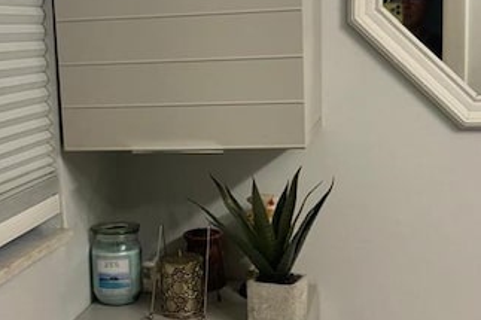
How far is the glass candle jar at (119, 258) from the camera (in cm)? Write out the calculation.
Opposite edges: (114, 222), (117, 306)
True size: about 14.4 cm
Apparent size = sqrt((117 - 114)^2 + (306 - 222)^2) = 84 px
Focal length: about 920 px
Depth = focal length * true size / apparent size = 920 * 14.4 / 84 = 157.7 cm
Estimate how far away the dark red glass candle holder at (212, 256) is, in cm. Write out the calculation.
Opposite edges: (191, 228), (222, 289)
True size: about 12.2 cm
Apparent size = sqrt((222 - 191)^2 + (289 - 228)^2) = 68 px
Depth = focal length * true size / apparent size = 920 * 12.2 / 68 = 165.1 cm
